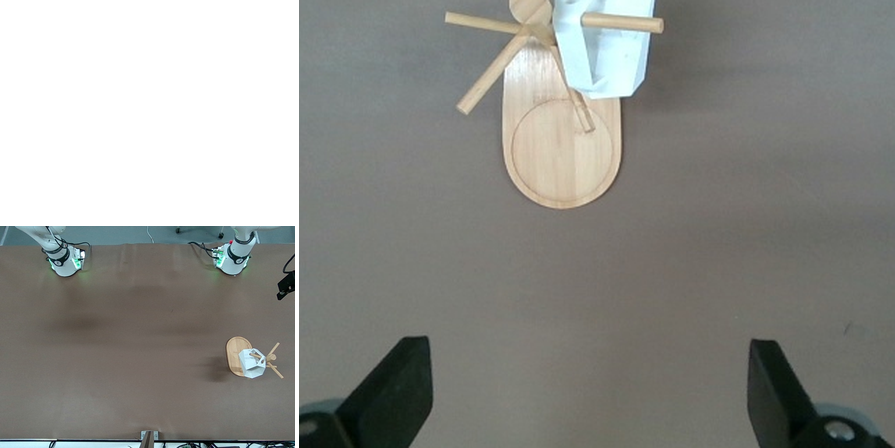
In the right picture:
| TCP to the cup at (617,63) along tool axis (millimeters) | 262 |
